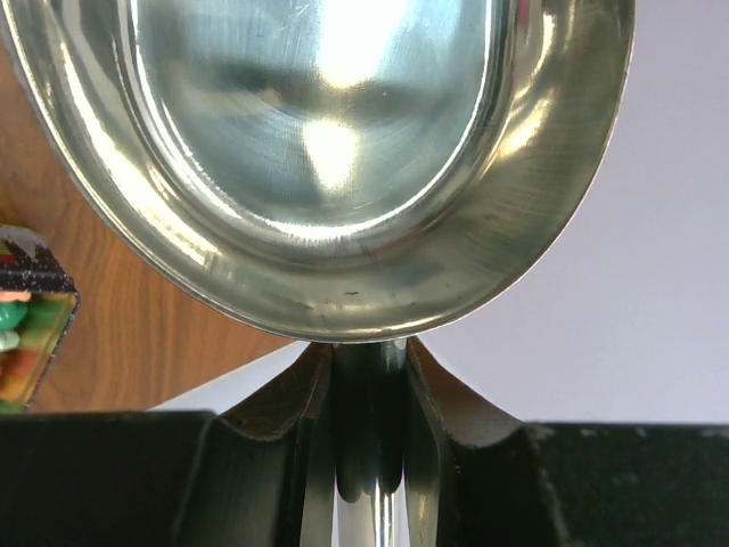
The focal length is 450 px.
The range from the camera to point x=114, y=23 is 0.094 metres.
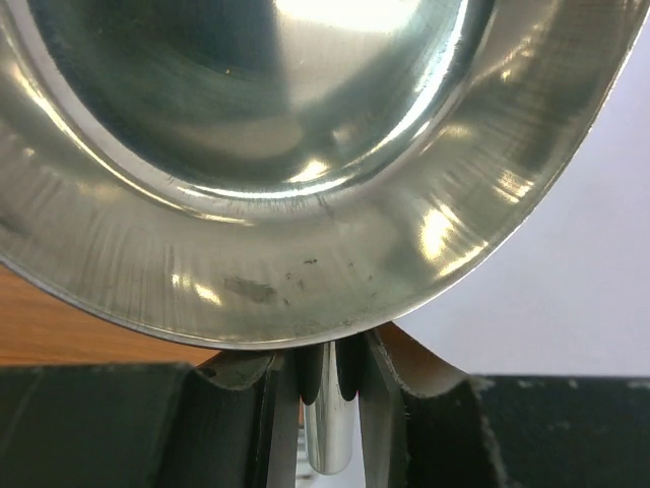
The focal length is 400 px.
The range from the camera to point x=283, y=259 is 0.106 metres.
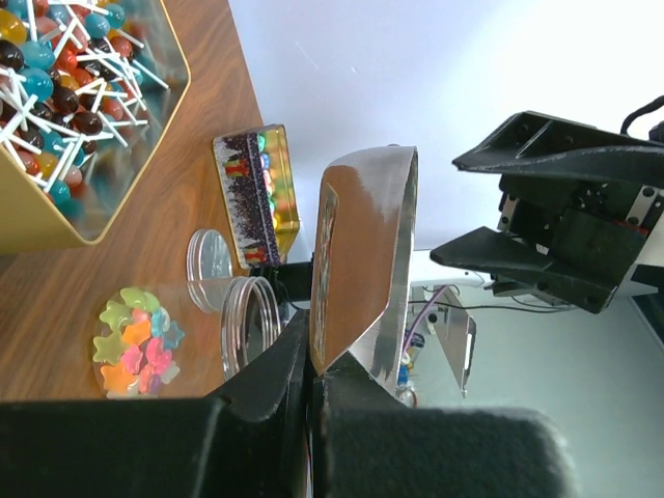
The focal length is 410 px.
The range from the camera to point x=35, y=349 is 0.209 metres.
